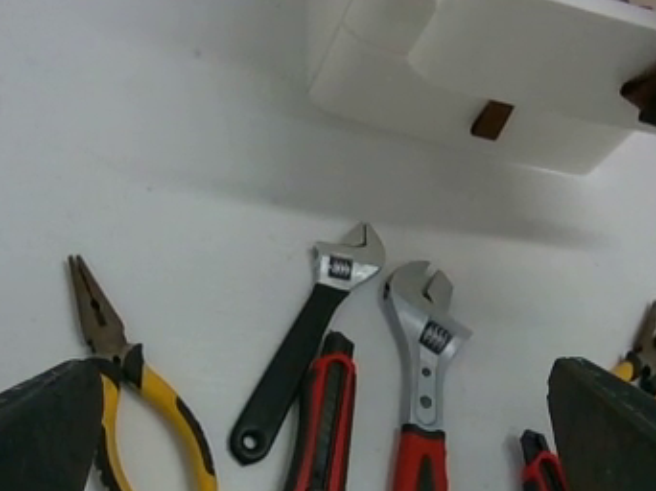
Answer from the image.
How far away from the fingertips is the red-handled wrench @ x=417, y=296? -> Close to 36.1 centimeters.
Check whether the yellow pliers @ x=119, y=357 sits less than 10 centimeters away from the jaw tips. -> nope
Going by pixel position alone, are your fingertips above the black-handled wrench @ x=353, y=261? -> Nope.
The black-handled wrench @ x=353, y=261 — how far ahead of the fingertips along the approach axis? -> 25.4 centimeters along the approach axis.
